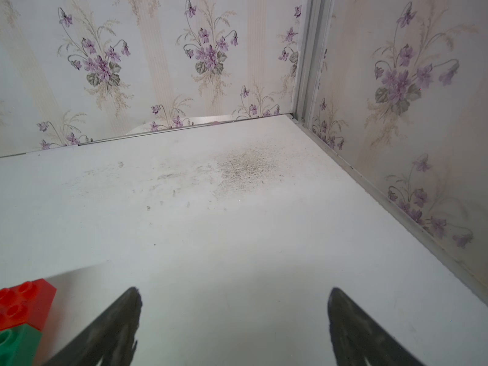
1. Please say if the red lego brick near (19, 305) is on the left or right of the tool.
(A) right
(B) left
(B)
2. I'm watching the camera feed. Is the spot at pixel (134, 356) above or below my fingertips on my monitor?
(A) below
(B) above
(A)
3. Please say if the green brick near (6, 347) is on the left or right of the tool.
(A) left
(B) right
(A)
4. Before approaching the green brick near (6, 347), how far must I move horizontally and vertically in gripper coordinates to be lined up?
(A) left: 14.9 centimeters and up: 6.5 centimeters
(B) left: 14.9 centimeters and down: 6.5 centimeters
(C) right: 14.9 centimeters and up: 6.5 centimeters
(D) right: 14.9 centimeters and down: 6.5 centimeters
(B)
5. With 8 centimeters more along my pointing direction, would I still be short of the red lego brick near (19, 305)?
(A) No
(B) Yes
(A)
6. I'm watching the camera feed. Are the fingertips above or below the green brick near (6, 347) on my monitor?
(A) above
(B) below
(A)
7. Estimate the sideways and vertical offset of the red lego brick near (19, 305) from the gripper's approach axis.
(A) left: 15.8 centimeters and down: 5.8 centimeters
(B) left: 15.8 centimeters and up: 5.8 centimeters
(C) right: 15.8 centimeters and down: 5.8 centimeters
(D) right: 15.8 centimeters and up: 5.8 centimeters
(A)
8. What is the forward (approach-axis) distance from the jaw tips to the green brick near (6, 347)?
1.3 centimeters
